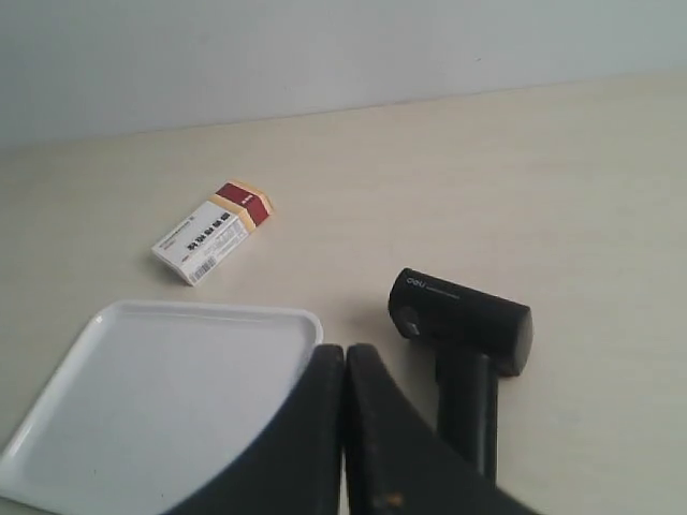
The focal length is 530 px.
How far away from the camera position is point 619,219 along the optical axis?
0.441 meters

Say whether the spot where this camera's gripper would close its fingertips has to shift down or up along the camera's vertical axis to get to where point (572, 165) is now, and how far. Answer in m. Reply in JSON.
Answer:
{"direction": "up", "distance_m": 0.101}

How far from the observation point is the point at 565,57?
0.553 m

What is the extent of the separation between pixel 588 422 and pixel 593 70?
14.88 inches

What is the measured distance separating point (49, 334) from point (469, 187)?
1.501 feet

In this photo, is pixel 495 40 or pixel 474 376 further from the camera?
pixel 495 40

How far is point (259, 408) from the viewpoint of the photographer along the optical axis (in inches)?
16.73

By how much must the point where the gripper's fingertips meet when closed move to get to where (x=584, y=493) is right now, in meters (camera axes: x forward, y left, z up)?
(0.199, -0.143, -0.119)

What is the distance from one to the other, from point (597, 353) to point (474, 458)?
4.88 inches

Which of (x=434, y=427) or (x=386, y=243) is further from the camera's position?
(x=386, y=243)

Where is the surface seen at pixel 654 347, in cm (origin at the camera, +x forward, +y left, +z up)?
(36.4, -21.3, -7.4)

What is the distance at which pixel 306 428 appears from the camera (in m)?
0.082

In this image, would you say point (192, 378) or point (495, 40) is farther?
point (495, 40)

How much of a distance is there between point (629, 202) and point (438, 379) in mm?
231

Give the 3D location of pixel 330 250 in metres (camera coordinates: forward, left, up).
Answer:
(0.518, 0.012, -0.012)

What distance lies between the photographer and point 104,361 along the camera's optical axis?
511 millimetres

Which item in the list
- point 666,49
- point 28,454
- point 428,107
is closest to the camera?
point 28,454

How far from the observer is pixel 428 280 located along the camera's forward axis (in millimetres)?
382

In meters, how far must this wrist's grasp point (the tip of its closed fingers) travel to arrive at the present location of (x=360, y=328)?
0.330

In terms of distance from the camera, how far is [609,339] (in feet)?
1.237

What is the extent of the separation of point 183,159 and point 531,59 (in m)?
0.449

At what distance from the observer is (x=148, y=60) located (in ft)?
2.235

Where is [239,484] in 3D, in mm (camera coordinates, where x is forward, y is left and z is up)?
(67, 13, -31)

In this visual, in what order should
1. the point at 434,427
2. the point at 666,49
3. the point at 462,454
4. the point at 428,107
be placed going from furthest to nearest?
the point at 428,107
the point at 666,49
the point at 434,427
the point at 462,454

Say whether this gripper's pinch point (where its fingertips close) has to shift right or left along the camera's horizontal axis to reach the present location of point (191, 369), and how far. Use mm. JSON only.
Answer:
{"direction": "left", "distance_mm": 135}

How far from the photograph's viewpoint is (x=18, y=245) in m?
0.692

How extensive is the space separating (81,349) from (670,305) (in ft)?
1.693
